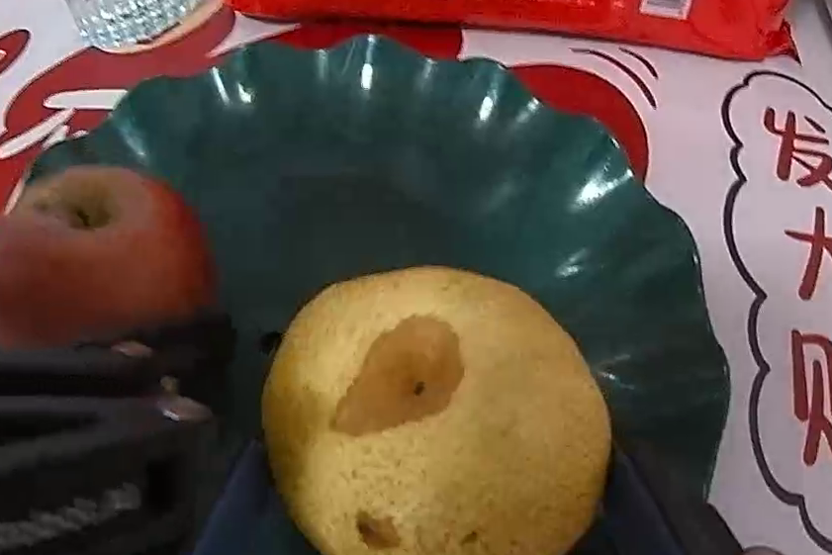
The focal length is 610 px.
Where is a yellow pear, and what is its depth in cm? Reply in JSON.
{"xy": [437, 437], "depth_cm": 9.0}
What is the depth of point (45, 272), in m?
0.122
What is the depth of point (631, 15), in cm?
24.1
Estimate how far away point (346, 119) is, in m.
0.206
